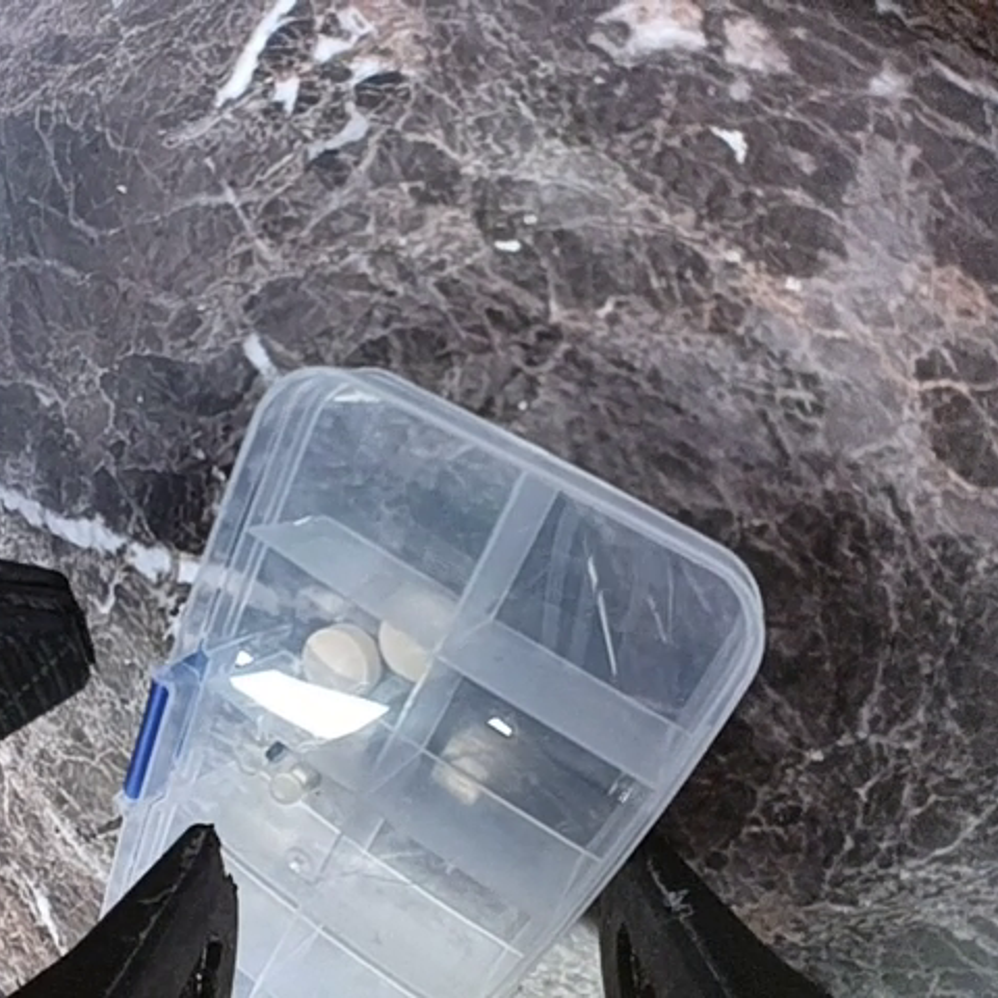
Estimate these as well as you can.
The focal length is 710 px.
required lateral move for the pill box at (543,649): Right
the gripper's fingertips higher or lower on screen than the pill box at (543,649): Lower
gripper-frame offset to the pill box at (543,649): Right: 17 mm; up: 29 mm; forward: 14 mm
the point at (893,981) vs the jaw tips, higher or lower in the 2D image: Lower
